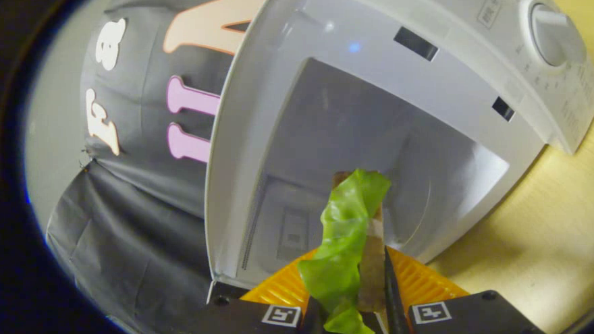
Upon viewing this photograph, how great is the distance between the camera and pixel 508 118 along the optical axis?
8.6 centimetres

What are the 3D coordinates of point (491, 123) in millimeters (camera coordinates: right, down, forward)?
(122, -31, 93)

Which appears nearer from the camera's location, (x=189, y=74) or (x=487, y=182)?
(x=487, y=182)

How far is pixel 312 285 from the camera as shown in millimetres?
87

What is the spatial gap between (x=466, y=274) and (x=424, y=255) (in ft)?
0.19

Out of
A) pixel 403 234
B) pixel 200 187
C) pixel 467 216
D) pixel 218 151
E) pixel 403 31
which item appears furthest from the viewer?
pixel 200 187

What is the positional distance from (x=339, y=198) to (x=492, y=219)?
0.560 ft

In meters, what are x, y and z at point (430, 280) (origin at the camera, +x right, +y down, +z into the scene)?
(0.062, 0.067, 0.079)

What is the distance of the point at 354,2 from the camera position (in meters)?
0.07

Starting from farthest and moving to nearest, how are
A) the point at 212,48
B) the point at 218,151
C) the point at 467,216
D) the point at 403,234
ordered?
the point at 212,48, the point at 403,234, the point at 467,216, the point at 218,151

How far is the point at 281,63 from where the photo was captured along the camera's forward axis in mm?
91

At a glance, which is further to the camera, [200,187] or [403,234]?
[200,187]

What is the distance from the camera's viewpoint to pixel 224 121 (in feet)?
0.36

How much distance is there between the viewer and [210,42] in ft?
1.38

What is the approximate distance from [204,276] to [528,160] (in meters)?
1.17

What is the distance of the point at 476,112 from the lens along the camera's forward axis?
91mm

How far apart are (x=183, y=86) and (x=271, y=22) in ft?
1.78

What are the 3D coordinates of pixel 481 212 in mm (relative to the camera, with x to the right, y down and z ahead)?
(168, 53, 142)

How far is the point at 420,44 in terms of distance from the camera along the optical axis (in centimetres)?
7.6

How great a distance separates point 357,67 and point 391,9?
39 mm

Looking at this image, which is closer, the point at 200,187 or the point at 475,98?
the point at 475,98

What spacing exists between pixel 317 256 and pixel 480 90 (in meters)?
0.14

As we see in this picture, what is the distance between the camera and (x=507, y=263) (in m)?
0.10
